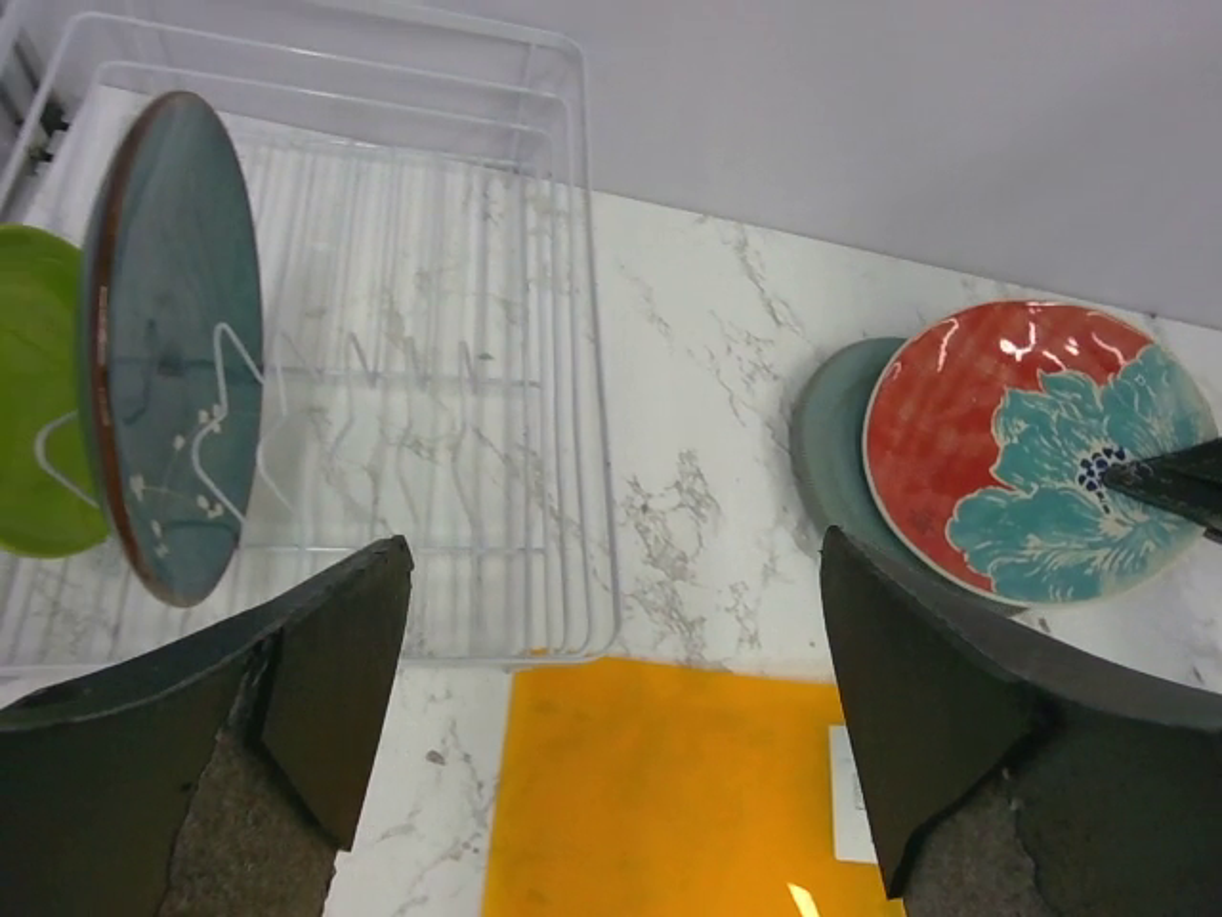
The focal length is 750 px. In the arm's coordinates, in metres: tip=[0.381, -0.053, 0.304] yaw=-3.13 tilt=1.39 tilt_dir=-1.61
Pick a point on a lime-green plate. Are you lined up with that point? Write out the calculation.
Lime-green plate: pixel (33, 404)
Where the gripper would land, going straight down: (477, 752)
Error right in the picture ≈ -0.220 m
Error up in the picture ≈ 0.129 m
Picture right, in the arm's axes = (cos(yaw), sin(yaw)) = (cos(-3.13), sin(-3.13)) = (-1.000, -0.012)
Picture up, in the arm's axes = (-sin(yaw), cos(yaw)) = (0.012, -1.000)
Move = error right × picture right + error up × picture up = -0.220 × (-1.000, -0.012) + 0.129 × (0.012, -1.000) = (0.222, -0.126) m
Goal = tip + move = (0.381, -0.053) + (0.222, -0.126) = (0.603, -0.179) m
Distance to move = √(0.222² + (-0.126)²) = 0.255 m
Lined up (within 0.02 m)? 0.255 ≥ 0.02, so no
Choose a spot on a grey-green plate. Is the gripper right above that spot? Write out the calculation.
Grey-green plate: pixel (829, 436)
Where the gripper would land, going straight down: (477, 752)
Error right in the picture ≈ 0.223 m
Error up in the picture ≈ 0.213 m
Picture right, in the arm's axes = (cos(yaw), sin(yaw)) = (cos(-3.13), sin(-3.13)) = (-1.000, -0.012)
Picture up, in the arm's axes = (-sin(yaw), cos(yaw)) = (0.012, -1.000)
Move = error right × picture right + error up × picture up = 0.223 × (-1.000, -0.012) + 0.213 × (0.012, -1.000) = (-0.220, -0.216) m
Goal = tip + move = (0.381, -0.053) + (-0.220, -0.216) = (0.161, -0.269) m
Distance to move = √((-0.220)² + (-0.216)²) = 0.308 m
Lined up (within 0.02 m)? 0.308 ≥ 0.02, so no
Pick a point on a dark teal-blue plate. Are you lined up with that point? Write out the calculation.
Dark teal-blue plate: pixel (182, 344)
Where the gripper would land, going straight down: (477, 752)
Error right in the picture ≈ -0.149 m
Error up in the picture ≈ 0.139 m
Picture right, in the arm's axes = (cos(yaw), sin(yaw)) = (cos(-3.13), sin(-3.13)) = (-1.000, -0.012)
Picture up, in the arm's axes = (-sin(yaw), cos(yaw)) = (0.012, -1.000)
Move = error right × picture right + error up × picture up = -0.149 × (-1.000, -0.012) + 0.139 × (0.012, -1.000) = (0.151, -0.137) m
Goal = tip + move = (0.381, -0.053) + (0.151, -0.137) = (0.532, -0.190) m
Distance to move = √(0.151² + (-0.137)²) = 0.204 m
Lined up (within 0.02 m)? 0.204 ≥ 0.02, so no
